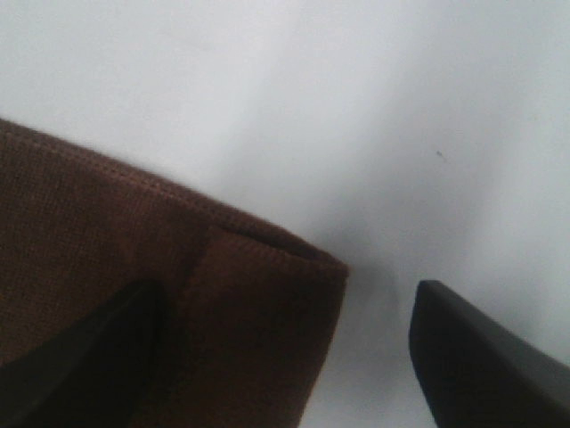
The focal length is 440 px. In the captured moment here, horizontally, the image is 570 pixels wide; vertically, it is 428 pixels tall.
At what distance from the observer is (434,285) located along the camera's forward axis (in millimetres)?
113

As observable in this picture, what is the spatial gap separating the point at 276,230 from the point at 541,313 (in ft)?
0.302

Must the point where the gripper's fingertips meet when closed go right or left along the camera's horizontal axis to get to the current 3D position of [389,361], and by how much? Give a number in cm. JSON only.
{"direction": "right", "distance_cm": 3.1}

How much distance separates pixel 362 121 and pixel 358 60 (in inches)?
0.78

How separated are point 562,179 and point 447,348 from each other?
0.086 m

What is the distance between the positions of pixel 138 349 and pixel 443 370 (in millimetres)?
71

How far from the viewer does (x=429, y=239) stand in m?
0.144

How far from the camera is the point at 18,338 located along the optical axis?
0.114 metres

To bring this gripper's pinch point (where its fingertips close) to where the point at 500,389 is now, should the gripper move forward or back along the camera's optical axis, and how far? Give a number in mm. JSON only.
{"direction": "back", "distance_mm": 42}

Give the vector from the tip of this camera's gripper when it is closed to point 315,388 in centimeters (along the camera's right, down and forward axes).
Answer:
(0.9, 2.4, 1.1)

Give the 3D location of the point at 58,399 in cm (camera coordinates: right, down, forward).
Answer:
(-3.5, 3.1, 7.0)

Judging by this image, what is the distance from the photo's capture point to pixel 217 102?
0.138 metres

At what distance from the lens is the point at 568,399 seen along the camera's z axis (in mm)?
68

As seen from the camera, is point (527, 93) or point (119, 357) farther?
point (527, 93)

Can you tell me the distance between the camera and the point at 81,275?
11.8 cm

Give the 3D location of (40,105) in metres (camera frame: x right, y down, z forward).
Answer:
(-0.069, -0.026, 0.127)

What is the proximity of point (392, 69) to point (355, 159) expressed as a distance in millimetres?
32

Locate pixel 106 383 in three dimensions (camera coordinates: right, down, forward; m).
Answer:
(-0.035, 0.037, 0.089)

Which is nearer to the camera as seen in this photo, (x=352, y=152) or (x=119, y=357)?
(x=119, y=357)

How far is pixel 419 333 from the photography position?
11.5 centimetres

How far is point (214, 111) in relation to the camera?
0.138 metres

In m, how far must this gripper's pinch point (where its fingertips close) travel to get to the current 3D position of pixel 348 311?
0.024

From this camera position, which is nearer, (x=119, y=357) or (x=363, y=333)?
(x=119, y=357)

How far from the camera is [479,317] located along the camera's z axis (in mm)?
97

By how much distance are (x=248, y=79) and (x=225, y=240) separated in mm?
52
